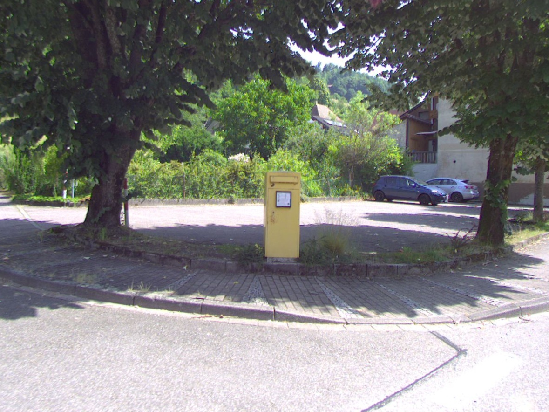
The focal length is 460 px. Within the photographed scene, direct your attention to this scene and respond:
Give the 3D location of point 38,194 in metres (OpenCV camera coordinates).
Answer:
(-8.17, -0.39, 15.27)

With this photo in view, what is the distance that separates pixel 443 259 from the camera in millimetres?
7674

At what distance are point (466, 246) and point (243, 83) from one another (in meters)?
5.05

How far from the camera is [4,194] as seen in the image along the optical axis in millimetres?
18746

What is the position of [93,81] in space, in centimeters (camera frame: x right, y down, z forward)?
(-305, -203, 746)

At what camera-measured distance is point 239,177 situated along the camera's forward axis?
19.7 meters

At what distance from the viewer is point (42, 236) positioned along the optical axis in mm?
8030

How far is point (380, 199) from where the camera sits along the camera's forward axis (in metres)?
26.8

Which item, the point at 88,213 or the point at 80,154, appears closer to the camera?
the point at 80,154

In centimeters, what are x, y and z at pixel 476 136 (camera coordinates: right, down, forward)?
(378, -127, 916)

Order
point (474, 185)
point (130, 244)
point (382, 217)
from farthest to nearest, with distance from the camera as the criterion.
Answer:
point (474, 185)
point (382, 217)
point (130, 244)

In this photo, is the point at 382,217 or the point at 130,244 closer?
the point at 130,244

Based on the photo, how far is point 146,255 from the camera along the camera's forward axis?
6.87 m

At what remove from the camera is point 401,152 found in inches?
1172

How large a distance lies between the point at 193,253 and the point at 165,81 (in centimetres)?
254

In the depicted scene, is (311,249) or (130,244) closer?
(311,249)

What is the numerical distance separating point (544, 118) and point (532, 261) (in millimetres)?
2509

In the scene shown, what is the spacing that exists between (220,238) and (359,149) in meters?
19.6

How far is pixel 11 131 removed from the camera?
24.8ft

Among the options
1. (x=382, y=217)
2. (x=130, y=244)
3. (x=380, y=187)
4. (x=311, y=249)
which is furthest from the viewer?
(x=380, y=187)

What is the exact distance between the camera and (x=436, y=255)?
25.7 ft

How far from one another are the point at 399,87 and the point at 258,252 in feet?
20.3

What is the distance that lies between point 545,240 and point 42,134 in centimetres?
1179
